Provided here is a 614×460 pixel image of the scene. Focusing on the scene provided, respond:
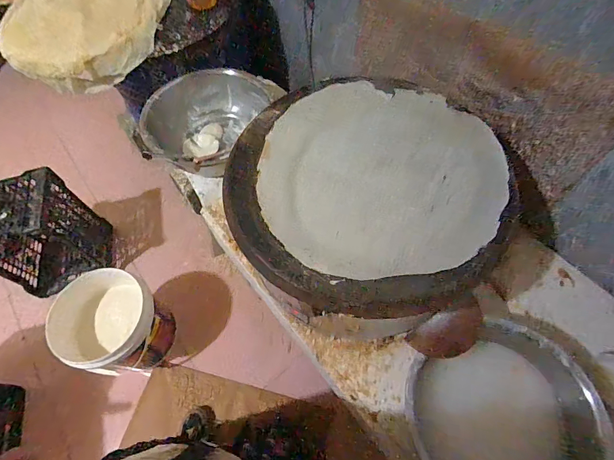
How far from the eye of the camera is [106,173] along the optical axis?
190.1 cm

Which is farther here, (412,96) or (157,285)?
(157,285)

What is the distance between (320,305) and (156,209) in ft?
4.423

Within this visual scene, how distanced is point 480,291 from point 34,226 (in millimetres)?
1622

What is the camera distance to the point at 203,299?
143.5cm

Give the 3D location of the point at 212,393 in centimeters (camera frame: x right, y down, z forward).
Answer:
(-35.6, 61.6, 130.1)

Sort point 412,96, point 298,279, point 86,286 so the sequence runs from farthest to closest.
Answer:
point 86,286 → point 412,96 → point 298,279

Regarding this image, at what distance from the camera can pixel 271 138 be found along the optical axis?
71.3cm

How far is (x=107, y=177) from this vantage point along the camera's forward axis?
189.2cm

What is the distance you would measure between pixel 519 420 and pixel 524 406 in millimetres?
33

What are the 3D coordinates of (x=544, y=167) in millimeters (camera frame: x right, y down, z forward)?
(512, -136, 755)

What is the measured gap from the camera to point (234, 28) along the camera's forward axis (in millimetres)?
1122

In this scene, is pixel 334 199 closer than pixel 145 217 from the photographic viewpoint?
Yes

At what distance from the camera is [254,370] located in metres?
1.303

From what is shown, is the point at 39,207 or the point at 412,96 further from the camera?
the point at 39,207

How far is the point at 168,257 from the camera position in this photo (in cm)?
160.8

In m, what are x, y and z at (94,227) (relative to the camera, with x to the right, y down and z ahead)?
(-0.943, -0.012, 1.527)

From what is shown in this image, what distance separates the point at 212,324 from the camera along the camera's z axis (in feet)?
4.623

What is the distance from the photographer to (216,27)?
1.092m

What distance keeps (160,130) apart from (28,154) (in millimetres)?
1375

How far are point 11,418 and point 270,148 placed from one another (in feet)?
4.749

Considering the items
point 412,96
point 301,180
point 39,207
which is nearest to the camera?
point 301,180

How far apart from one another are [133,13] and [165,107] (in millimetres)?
276
